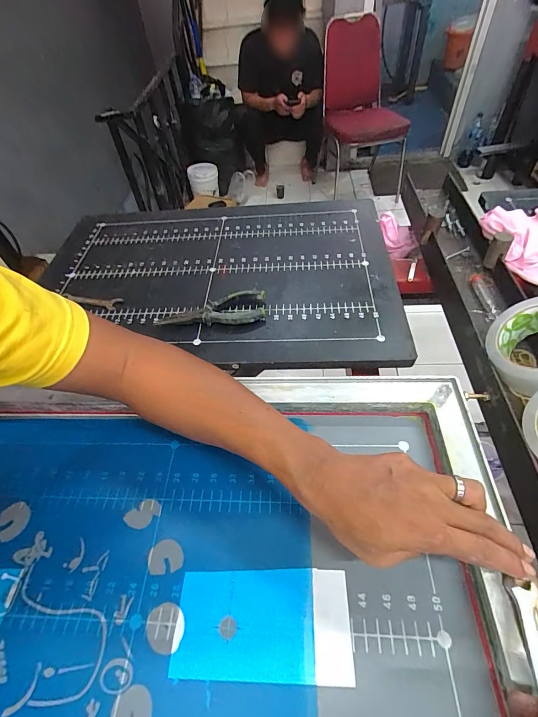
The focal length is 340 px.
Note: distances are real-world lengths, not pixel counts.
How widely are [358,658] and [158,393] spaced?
269 millimetres

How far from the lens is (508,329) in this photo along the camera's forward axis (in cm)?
39.2

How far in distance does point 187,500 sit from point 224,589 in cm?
8.8

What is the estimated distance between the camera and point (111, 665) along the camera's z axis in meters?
0.27

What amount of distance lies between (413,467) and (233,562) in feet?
0.59

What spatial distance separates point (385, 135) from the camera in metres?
2.02

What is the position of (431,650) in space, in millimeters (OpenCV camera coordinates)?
(124, 224, 263)

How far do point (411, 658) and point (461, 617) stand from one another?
0.170 ft

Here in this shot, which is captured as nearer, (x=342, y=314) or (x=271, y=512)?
(x=271, y=512)

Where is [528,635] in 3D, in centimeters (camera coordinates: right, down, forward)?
(18.2, 19.4, 24.1)

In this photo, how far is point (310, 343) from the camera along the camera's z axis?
464mm

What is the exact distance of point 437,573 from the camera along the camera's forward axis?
0.29 meters

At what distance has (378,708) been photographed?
24.7 centimetres

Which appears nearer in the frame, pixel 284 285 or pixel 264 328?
pixel 264 328

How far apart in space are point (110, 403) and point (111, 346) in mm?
106

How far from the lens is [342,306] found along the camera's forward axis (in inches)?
19.51

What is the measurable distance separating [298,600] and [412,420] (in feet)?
0.69

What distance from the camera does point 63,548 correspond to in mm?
329

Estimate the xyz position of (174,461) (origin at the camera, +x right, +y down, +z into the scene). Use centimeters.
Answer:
(-10.3, 11.2, 37.4)

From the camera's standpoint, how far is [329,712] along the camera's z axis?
0.25 meters

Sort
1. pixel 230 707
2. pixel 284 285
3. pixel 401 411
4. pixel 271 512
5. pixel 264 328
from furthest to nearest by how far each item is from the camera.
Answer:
pixel 284 285, pixel 264 328, pixel 401 411, pixel 271 512, pixel 230 707

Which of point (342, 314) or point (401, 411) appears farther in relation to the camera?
point (342, 314)

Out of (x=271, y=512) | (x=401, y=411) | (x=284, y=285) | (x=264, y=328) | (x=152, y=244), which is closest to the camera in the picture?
(x=271, y=512)
